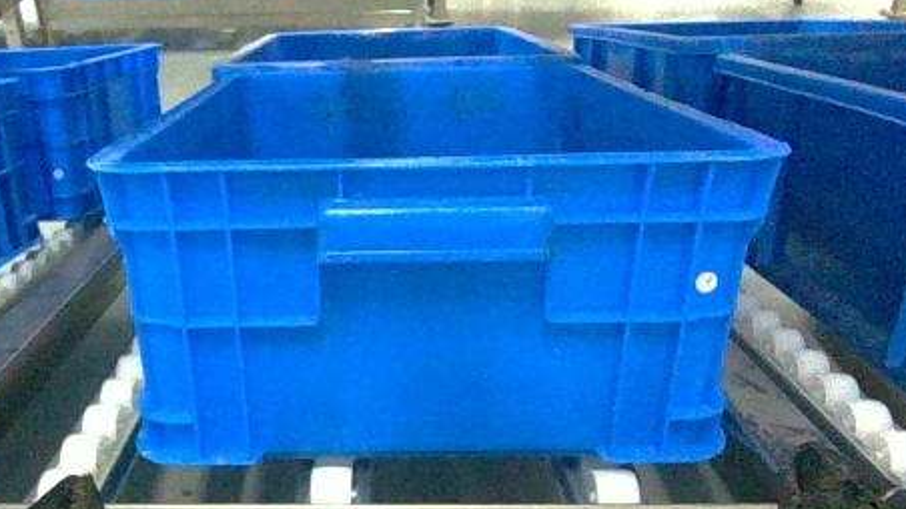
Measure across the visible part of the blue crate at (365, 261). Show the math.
Actual size ≈ 28.8 cm
Edge pixels: (127, 263), (741, 260)
Size in the image = sqrt((741 - 127)^2 + (263 - 260)^2) = 614 px
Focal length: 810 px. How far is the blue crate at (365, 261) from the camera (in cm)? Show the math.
Depth = focal length * actual size / size in the image = 810 * 28.8 / 614 = 38.0 cm
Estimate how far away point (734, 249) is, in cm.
37.1
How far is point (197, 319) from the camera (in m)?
0.39
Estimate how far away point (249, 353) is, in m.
0.40
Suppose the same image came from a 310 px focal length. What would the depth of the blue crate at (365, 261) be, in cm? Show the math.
Depth = focal length * actual size / size in the image = 310 * 28.8 / 614 = 14.5 cm
